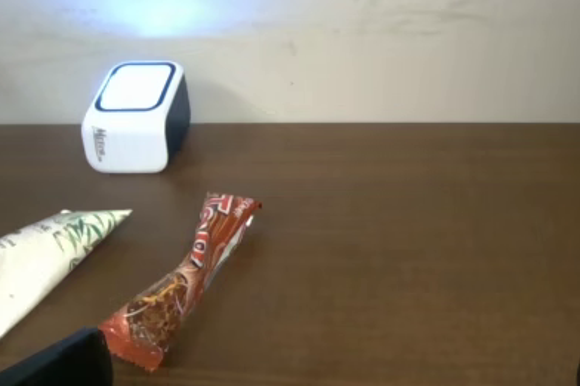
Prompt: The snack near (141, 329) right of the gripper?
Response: nope

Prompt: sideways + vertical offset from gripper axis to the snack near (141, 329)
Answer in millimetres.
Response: left: 129 / down: 143

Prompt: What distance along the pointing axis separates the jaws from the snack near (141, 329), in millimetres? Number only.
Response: 165

